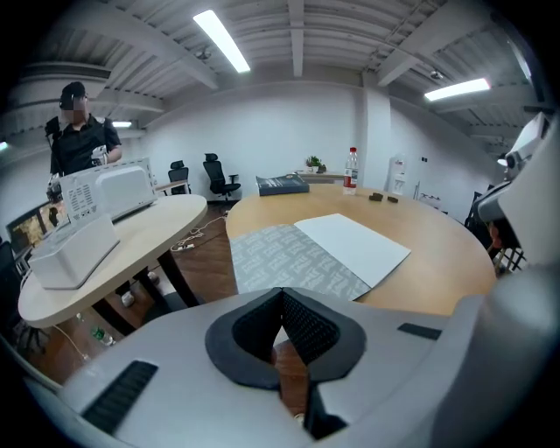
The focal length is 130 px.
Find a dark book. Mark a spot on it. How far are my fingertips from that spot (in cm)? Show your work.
Where the fingertips would meet: at (290, 284), depth ≈ 11.0 cm
Dark book: at (286, 184), depth ≈ 65.4 cm
Ahead = object depth - fingertip depth = 65.4 - 11.0 = 54.4 cm
Right of the fingertips ≈ 1.7 cm
Down from the fingertips ≈ -25.5 cm
Total distance = sqrt(ahead^2 + right^2 + down^2) = sqrt(54.4^2 + 1.7^2 + (-25.5)^2) = 60.1 cm
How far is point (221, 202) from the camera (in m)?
3.170
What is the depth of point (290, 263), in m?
0.194
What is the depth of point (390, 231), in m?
0.275
